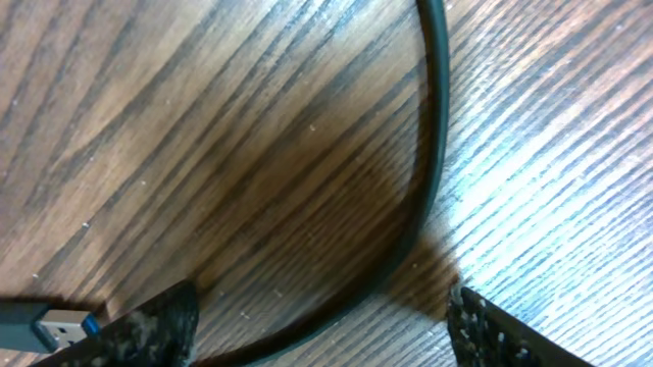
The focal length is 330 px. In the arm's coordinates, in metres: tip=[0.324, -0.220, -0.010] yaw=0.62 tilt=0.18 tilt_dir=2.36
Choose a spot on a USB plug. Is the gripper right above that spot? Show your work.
USB plug: pixel (42, 328)
Spot straight below the gripper: (324, 299)
Error right in the picture: about -0.080 m
Error up in the picture: about -0.008 m
Picture right, in the arm's axes = (cos(yaw), sin(yaw)) = (cos(0.62), sin(0.62)) = (0.814, 0.581)
Picture up, in the arm's axes = (-sin(yaw), cos(yaw)) = (-0.581, 0.814)
Move = error right * picture right + error up * picture up = -0.080 * (0.814, 0.581) + (-0.008) * (-0.581, 0.814) = (-0.060, -0.053) m
Target = tip + move = (0.324, -0.220) + (-0.060, -0.053) = (0.264, -0.273) m
Length of the move = sqrt((-0.060)^2 + (-0.053)^2) = 0.080 m
Lined up (within 0.02 m)? 0.080 >= 0.02, so no
